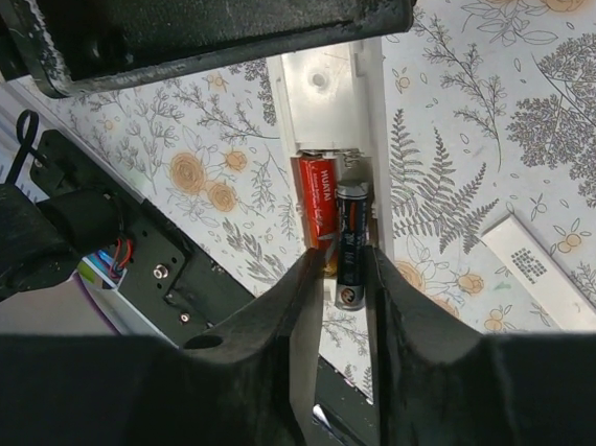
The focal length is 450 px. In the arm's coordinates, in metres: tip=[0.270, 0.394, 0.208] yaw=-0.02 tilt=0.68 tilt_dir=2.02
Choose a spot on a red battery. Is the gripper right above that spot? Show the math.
Red battery: at (315, 166)
Where the gripper would land: (343, 255)
Gap right in the image ≈ -0.005 m
Gap up in the image ≈ 0.032 m
Image right, in the arm's axes = (cos(yaw), sin(yaw)) = (cos(-0.02), sin(-0.02)) = (1.000, -0.020)
Image up, in the arm's axes = (-sin(yaw), cos(yaw)) = (0.020, 1.000)
Move = gap right · image right + gap up · image up = -0.005 · (1.000, -0.020) + 0.032 · (0.020, 1.000) = (-0.004, 0.032) m
Target = tip + move = (0.270, 0.394) + (-0.004, 0.032) = (0.266, 0.426) m
Length of the move = √((-0.004)² + 0.032²) = 0.032 m
Lined up (within 0.02 m)? 0.032 ≥ 0.02, so no
